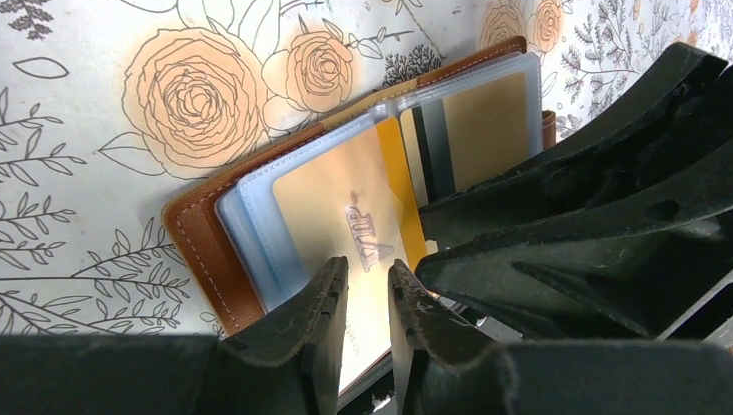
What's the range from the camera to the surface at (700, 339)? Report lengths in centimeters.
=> 13.7 cm
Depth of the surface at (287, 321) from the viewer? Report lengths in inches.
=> 3.5 in
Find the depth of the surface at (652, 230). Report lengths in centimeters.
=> 11.9 cm
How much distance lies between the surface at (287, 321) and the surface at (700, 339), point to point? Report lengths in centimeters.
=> 13.5 cm
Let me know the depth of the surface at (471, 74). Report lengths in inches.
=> 6.2 in
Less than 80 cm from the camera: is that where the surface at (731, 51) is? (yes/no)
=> yes
